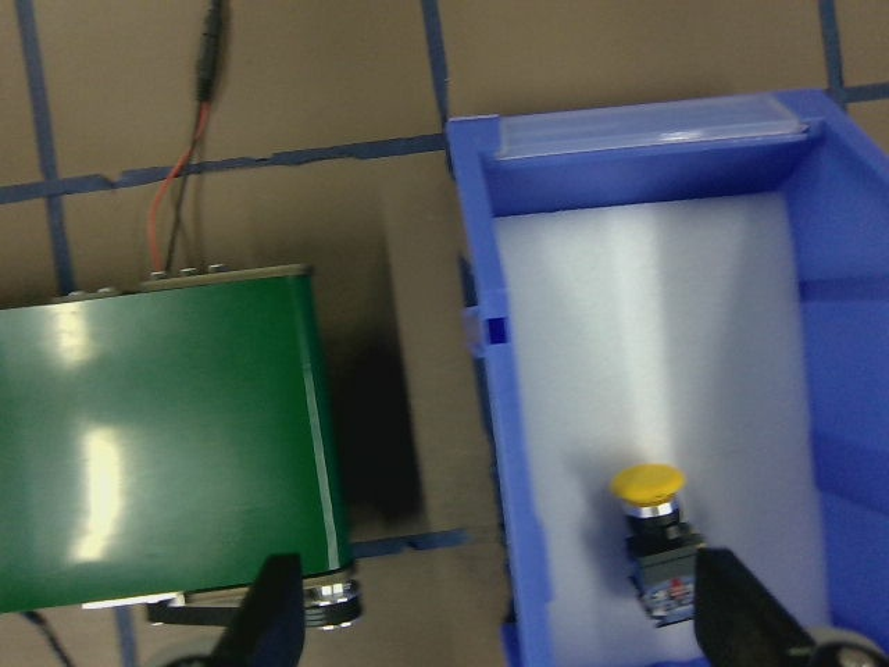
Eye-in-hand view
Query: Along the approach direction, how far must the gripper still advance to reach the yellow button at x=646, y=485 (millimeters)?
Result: 184 mm.
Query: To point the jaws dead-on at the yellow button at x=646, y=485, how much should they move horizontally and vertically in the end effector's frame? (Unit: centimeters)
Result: Right 9.5 cm and down 4.1 cm.
